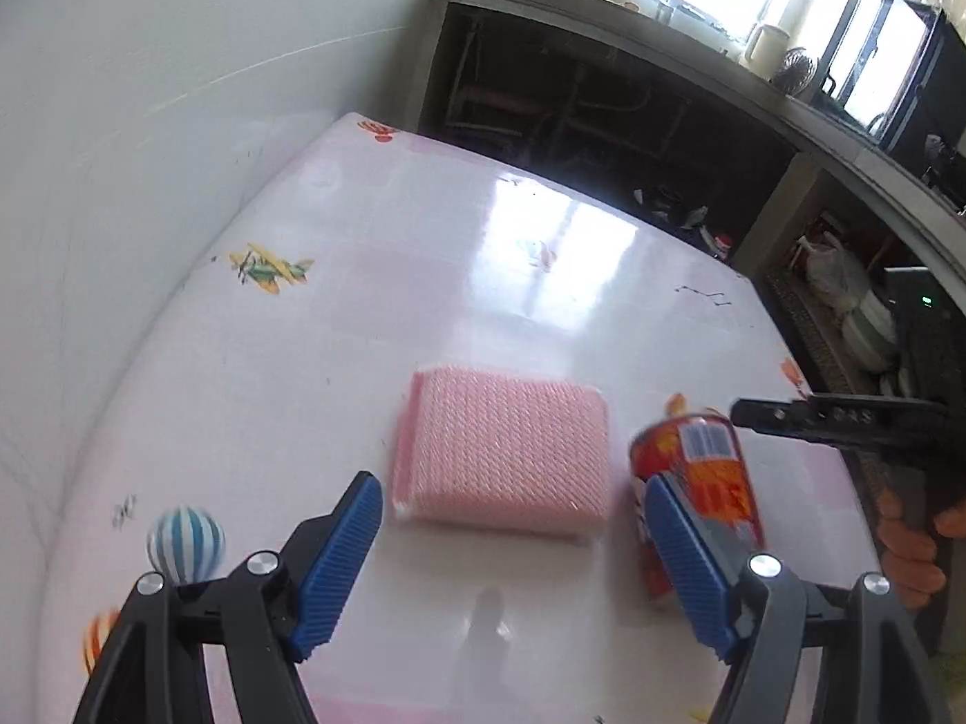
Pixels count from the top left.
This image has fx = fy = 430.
<question>Give a pixel on a pink-and-white table, and its distance along the optical axis in cm. Not visible? Then just say 'None'.</question>
<answer>column 508, row 280, 33 centimetres</answer>
<question>Find the pink sponge and give the pixel. Not visible? Then just say 'None'.</question>
<answer>column 504, row 458</answer>
<question>Locate the red drink can with one point. Not visible? Then just say 'None'.</question>
<answer>column 705, row 475</answer>
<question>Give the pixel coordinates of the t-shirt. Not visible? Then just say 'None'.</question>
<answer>None</answer>
